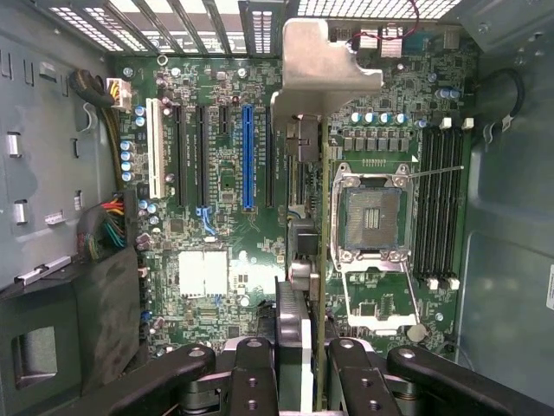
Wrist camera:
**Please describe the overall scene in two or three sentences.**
The view looks into an open metal computer case containing a green motherboard with expansion slots, a square processor socket and a group of long dark slots on the right. Dark gripper fingers reach in from the bottom and hold a card with a metal bracket, seen edge-on. Bundled coloured cables and a black housing are visible on the left, and a perforated, slotted metal panel runs along the top.

**Estimate the distance from the camera to the green motherboard at pixel (216, 217). In centimeters, please. Answer in JSON.**
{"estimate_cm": 31.6}

**How much farther from the viewer is point (355, 21) than point (442, 366) in centimeters? Answer in JSON.**
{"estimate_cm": 17.3}

**Of the square processor socket at pixel (372, 213) and the thin dark gpu card at pixel (323, 64), which one is farther from the camera? Answer in JSON.**
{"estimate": "square processor socket"}

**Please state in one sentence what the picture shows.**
The picture shows the interior of a computer case with a green motherboard, in front of which a dark gripper holds a card seen edge-on.

**From this vantage point, how far off is point (51, 153) in centimeters? Answer in JSON.**
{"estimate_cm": 22.2}

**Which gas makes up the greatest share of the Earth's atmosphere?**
Nitrogen

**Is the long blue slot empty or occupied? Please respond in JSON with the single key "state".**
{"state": "empty"}

